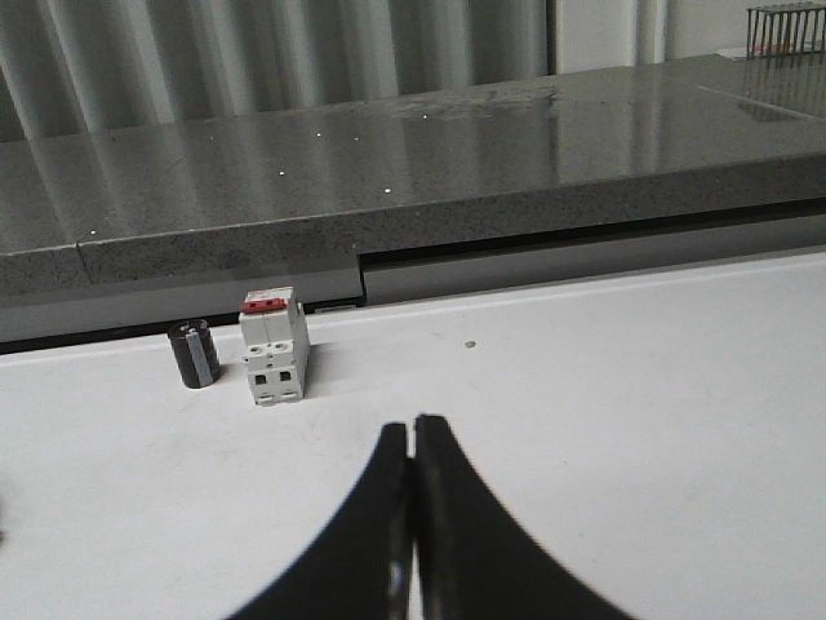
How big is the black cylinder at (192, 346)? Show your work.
True size ≈ 5.0 cm
Edge pixels: (185, 322), (205, 385)
Size in the image = sqrt((205 - 185)^2 + (385 - 322)^2) = 66 px
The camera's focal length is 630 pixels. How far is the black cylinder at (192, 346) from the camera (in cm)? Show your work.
Distance = focal length * true size / size in the image = 630 * 5.0 / 66 = 47.7 cm
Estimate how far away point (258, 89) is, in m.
1.079
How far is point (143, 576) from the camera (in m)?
0.334
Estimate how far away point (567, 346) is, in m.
0.486
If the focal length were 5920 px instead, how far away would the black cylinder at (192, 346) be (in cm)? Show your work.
Distance = focal length * true size / size in the image = 5920 * 5.0 / 66 = 448.5 cm
